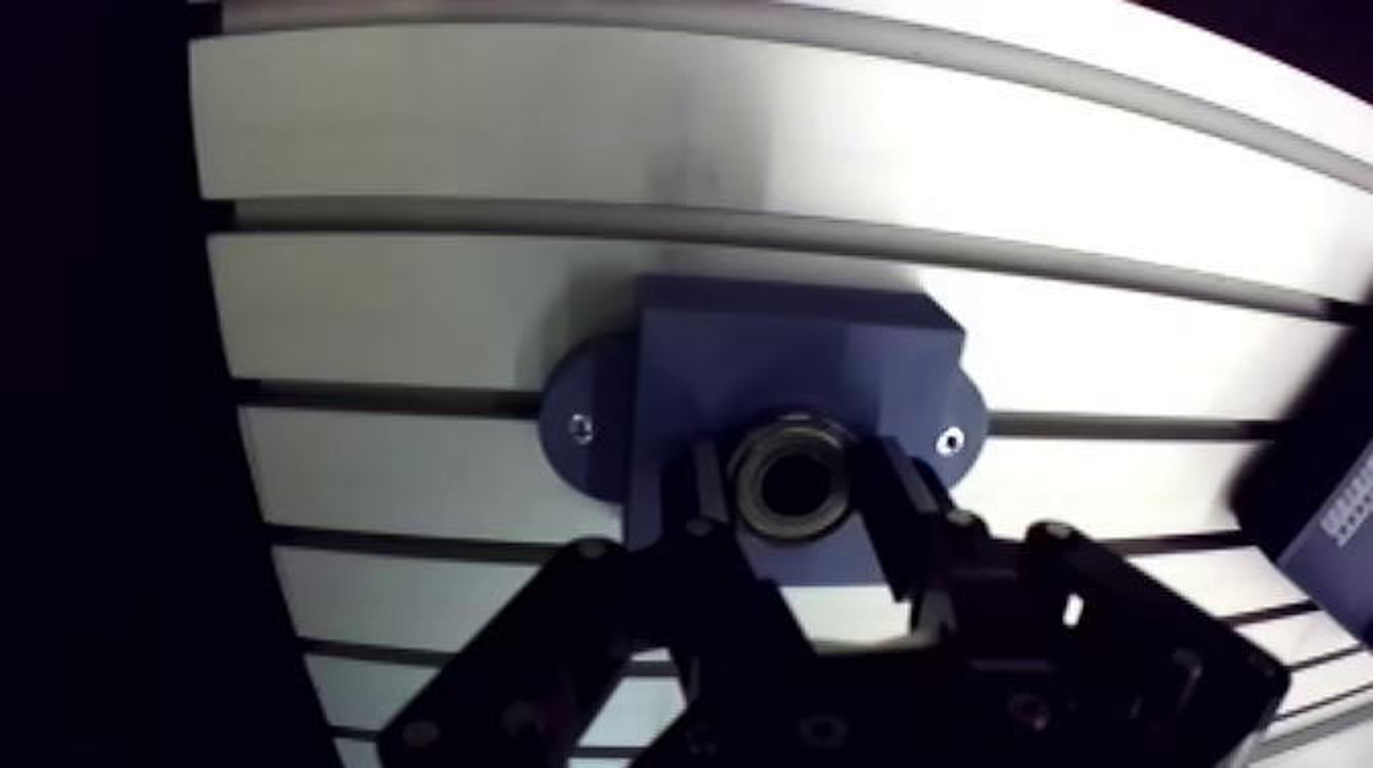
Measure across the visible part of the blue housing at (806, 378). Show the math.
Real size: about 10.6 cm
Endpoints: (537, 431), (963, 348)
Apparent size = sqrt((963 - 537)^2 + (431 - 348)^2) = 434 px
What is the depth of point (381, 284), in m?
0.184
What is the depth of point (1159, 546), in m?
0.249
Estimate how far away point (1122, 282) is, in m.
0.198
